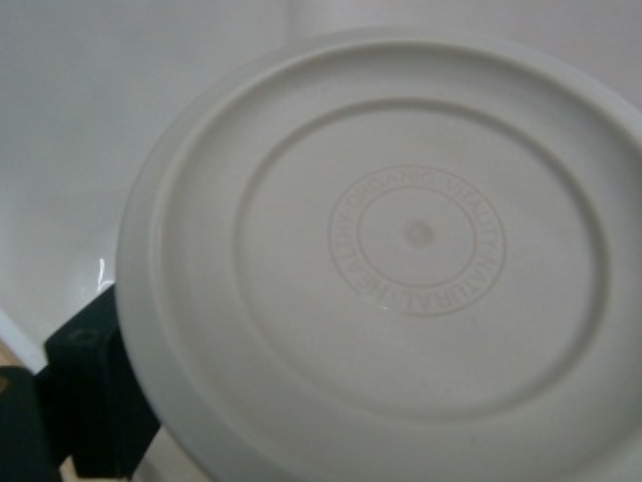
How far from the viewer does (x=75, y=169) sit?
0.448ft

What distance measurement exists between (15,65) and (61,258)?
6.0 cm

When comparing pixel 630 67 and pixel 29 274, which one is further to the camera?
pixel 29 274

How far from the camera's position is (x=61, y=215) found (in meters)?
0.139

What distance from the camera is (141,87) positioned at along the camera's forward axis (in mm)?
140

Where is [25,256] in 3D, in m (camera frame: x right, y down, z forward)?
(-0.084, 0.004, 0.130)

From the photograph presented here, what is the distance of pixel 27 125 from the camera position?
120 mm

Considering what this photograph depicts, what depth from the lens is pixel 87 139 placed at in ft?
0.442

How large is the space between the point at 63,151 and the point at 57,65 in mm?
24

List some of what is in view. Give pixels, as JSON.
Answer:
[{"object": "round white lid", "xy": [430, 262]}]

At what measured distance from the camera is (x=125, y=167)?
150 mm

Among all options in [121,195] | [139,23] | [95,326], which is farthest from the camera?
[121,195]

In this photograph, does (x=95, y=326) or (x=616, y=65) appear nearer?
(x=95, y=326)

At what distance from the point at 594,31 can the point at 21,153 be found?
0.510 ft

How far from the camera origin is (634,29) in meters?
0.103

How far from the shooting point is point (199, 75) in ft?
0.505

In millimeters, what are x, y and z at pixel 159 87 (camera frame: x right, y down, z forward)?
(-52, -50, 145)
